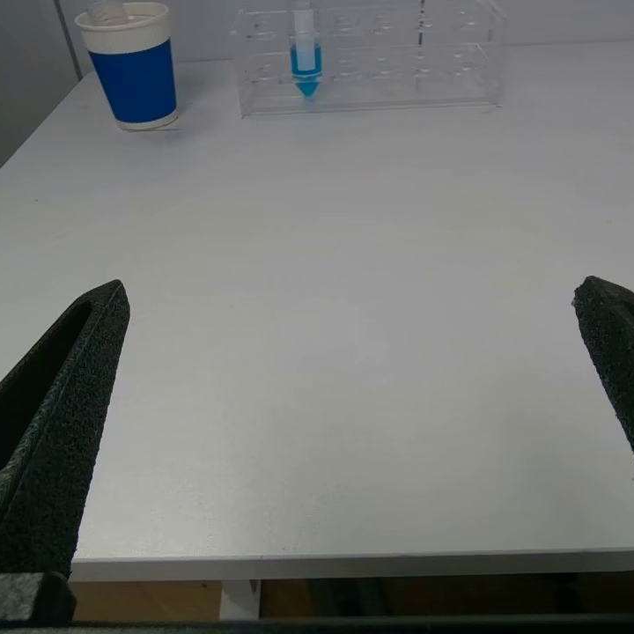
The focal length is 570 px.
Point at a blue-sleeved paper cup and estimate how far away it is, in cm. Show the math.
Position in the image: (129, 47)
Endpoints: (98, 75), (171, 57)
Apparent span = sqrt((171 - 98)^2 + (75 - 57)^2) = 75 px
Actual span ≈ 6.4 cm
Distance = focal length * actual span / apparent span = 570 * 6.4 / 75 = 48.6 cm
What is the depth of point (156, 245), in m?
0.376
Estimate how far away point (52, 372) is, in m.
0.094
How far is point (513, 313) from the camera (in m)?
0.309
